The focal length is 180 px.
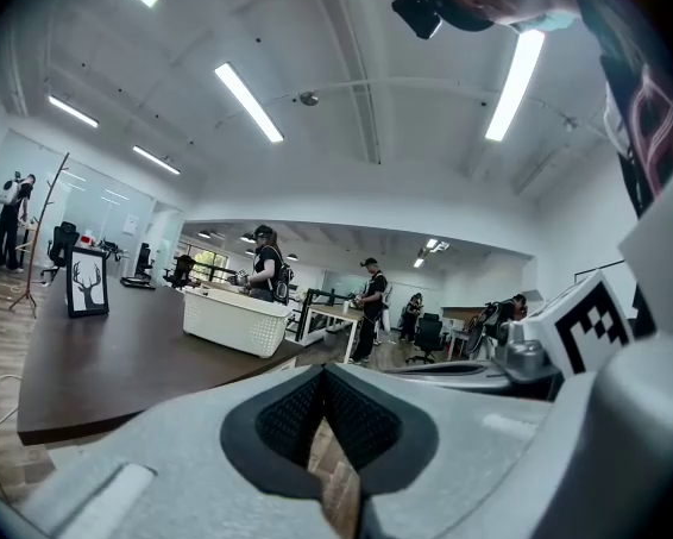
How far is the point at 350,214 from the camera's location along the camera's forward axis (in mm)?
2923

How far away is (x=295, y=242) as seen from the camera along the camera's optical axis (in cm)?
521.5

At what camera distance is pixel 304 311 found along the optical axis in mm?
2843

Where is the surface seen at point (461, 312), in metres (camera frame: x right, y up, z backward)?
(3.558, -1.182, -4.485)

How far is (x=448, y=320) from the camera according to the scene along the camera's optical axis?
4.660m

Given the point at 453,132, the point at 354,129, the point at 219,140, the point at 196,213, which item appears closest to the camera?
the point at 453,132

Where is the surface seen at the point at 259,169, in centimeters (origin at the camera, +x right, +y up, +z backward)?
(-170.6, 228.6, -358.4)

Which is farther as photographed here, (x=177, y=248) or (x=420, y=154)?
(x=177, y=248)

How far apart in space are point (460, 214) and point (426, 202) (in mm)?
573

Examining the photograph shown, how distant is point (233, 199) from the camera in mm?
3732

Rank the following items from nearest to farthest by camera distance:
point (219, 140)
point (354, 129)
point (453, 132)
point (453, 132) → point (354, 129) → point (219, 140)

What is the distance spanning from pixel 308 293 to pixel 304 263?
7.629ft

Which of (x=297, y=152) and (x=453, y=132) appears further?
(x=297, y=152)

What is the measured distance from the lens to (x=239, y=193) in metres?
3.692

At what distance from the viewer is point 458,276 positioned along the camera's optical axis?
14.925ft

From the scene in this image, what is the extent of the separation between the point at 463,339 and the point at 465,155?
429.0 centimetres

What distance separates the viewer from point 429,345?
3.142 meters

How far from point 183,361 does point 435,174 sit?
3591mm

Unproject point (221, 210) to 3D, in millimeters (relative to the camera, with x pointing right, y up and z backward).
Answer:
(-2779, 1481, -3807)

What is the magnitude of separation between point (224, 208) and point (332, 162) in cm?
276.6

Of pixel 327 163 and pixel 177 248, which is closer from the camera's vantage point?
pixel 327 163

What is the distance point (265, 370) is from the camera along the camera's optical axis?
452mm

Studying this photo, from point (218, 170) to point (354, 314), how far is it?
4935 mm
